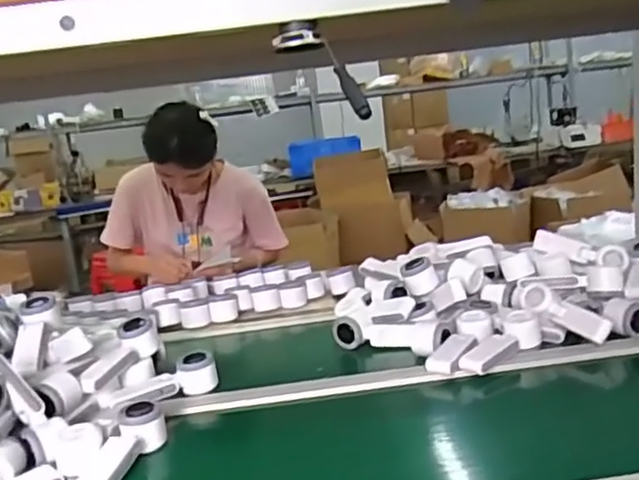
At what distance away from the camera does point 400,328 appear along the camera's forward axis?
43.50 inches

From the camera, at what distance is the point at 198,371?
3.372 ft

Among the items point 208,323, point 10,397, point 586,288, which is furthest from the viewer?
point 208,323

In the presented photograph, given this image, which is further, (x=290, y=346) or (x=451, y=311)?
(x=290, y=346)

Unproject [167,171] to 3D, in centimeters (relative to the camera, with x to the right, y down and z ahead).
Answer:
(-36.3, -16.4, 156.0)

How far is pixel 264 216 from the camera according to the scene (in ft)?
6.246

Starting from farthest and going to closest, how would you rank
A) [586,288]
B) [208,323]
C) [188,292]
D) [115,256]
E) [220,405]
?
[115,256], [188,292], [208,323], [586,288], [220,405]

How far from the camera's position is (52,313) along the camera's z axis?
1086 millimetres

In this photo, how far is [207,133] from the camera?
1.618m

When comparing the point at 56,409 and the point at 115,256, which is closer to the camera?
the point at 56,409

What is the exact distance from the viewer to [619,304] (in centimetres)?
107.2

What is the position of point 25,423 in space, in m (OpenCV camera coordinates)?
(-0.388, 0.243, 0.862)

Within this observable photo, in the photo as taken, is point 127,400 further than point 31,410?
Yes

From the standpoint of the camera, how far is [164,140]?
59.61 inches

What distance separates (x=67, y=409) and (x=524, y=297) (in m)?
0.754

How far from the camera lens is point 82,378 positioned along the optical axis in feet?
3.202

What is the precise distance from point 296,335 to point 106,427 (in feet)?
2.042

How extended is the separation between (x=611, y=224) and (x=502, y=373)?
76.7 cm

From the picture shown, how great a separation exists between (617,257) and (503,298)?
217 millimetres

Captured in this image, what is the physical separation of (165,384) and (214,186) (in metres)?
0.900

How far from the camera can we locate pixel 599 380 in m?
1.041

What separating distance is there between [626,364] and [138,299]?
3.407ft

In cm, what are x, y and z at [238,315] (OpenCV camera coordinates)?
(-17.2, 16.2, 139.5)
